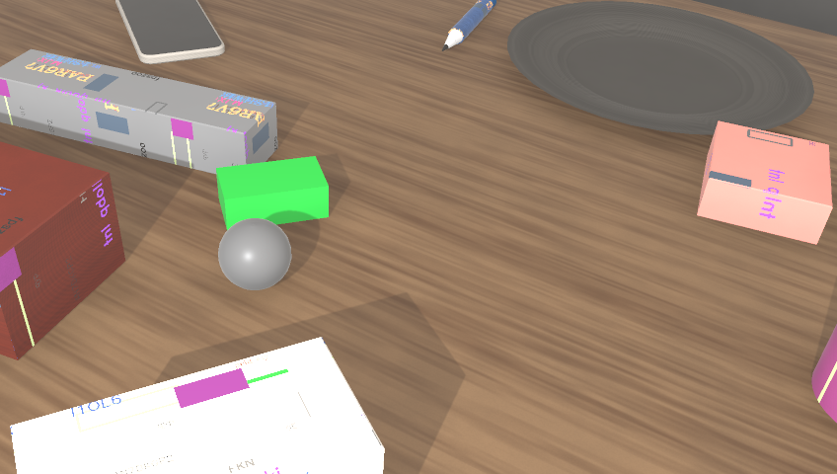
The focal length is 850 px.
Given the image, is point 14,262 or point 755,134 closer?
point 14,262

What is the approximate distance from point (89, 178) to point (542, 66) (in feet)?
1.289

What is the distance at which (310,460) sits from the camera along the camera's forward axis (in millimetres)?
297

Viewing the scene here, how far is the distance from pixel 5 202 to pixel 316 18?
419mm

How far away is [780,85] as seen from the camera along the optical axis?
27.57 inches

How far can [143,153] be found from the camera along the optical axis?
0.573m

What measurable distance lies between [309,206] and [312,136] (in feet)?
0.337

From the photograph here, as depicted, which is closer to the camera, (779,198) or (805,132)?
(779,198)

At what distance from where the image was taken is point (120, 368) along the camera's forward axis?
1.379ft

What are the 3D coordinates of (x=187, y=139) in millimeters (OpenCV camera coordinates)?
(-151, -64, 554)

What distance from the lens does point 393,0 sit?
0.827 meters

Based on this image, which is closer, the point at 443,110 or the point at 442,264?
the point at 442,264

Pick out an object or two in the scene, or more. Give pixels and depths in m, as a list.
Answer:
- marker (468, 23): 0.760 m
- box (136, 112): 0.554 m

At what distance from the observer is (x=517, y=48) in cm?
71.7

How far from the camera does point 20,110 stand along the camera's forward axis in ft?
1.921

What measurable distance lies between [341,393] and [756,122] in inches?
17.74

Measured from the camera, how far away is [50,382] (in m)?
0.410

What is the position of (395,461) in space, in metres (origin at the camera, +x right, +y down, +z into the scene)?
(-0.011, 0.102, 0.386)
